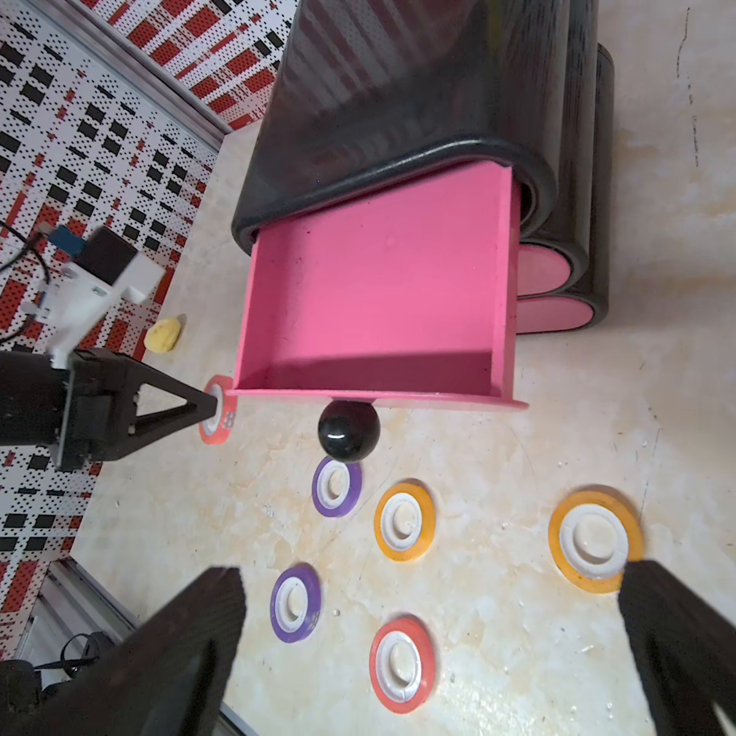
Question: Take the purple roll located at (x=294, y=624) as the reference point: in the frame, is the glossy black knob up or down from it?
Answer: Up.

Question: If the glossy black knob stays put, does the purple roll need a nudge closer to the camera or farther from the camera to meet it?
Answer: Closer.

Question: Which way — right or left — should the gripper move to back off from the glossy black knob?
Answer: Right.

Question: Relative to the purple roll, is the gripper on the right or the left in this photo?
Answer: Right.

